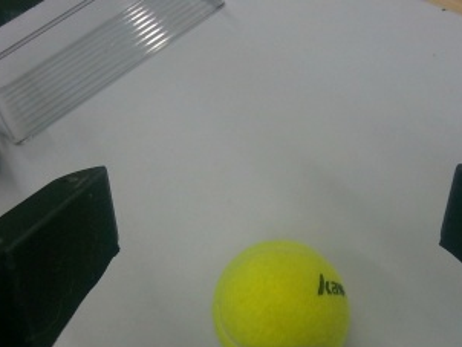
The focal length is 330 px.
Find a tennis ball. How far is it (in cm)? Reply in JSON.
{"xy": [280, 311], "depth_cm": 13.5}
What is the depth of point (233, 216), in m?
0.23
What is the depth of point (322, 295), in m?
0.14
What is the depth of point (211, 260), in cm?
22.0
